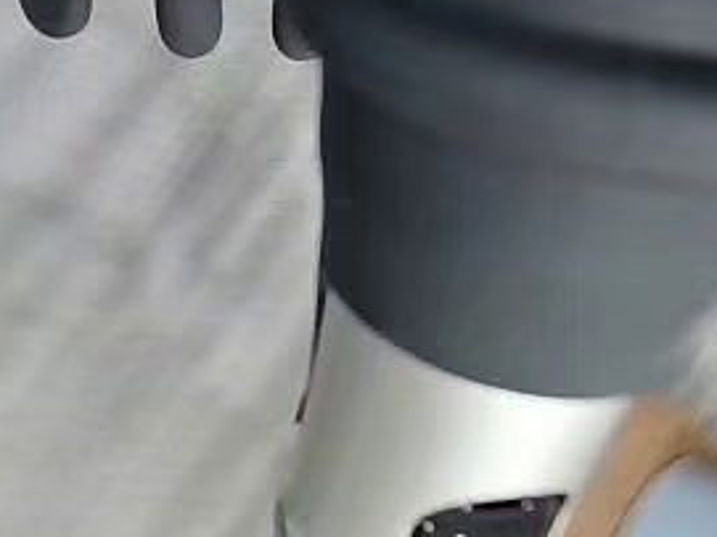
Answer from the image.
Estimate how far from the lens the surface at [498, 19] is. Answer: The depth is 0.071 m.
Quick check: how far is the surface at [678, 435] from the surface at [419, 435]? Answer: I'd say 0.759 m.
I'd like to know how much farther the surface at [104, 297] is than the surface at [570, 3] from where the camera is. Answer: 0.503 m, approximately.
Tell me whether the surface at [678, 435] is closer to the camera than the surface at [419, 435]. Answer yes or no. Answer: no
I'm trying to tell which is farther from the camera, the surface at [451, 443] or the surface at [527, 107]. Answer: The surface at [451, 443] is deeper.
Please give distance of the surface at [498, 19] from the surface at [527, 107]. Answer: Looks like 0.008 m.
